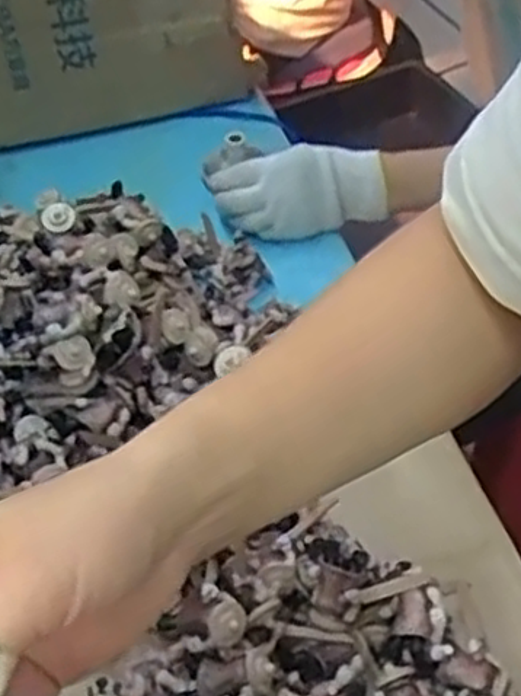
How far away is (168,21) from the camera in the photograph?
1041 millimetres

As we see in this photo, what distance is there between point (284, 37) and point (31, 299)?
3.148ft

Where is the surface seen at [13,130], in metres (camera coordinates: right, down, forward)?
(-0.284, -0.249, 1.074)

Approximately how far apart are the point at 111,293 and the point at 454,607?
13.26 inches

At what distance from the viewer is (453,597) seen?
62.7 cm

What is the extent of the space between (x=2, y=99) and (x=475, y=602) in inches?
29.49

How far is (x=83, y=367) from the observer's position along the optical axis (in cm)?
68.6

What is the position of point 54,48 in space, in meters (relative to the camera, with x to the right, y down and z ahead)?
(-0.226, -0.326, 1.025)

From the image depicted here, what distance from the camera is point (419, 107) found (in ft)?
5.507

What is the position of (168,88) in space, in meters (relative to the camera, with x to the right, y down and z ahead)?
(-0.108, -0.301, 1.089)

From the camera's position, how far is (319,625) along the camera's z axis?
60.8 centimetres

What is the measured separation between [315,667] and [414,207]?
51.2 cm

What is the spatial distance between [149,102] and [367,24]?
0.730 meters

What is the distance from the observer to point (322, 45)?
166.4cm

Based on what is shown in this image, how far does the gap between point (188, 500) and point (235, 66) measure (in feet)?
2.884

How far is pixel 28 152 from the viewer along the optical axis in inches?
42.86

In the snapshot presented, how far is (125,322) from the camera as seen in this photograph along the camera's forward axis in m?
0.696

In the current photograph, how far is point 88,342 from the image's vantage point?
0.687m
